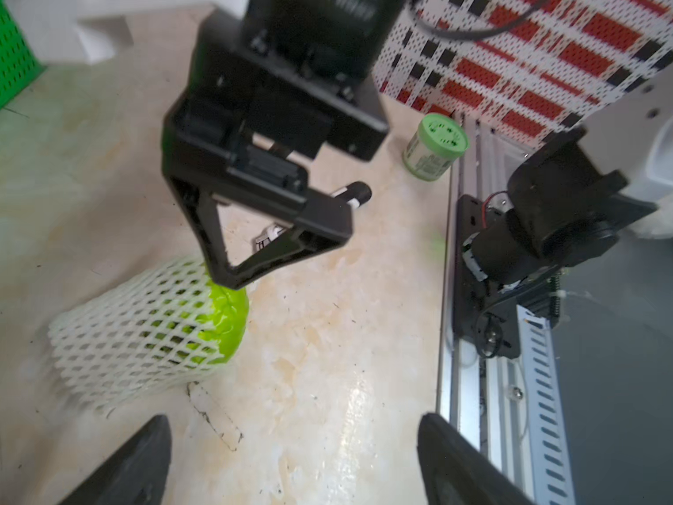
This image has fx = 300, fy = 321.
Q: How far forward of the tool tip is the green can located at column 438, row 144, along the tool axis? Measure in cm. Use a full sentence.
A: The axial distance from the jaws to the green can located at column 438, row 144 is 33.0cm.
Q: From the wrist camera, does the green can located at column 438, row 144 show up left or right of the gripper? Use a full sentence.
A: In the photo, the green can located at column 438, row 144 is found to the right of the gripper.
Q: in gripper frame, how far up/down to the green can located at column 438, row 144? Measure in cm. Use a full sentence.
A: The gripper's vertical error to the green can located at column 438, row 144, expressed in its own frame, is 4.2cm up.
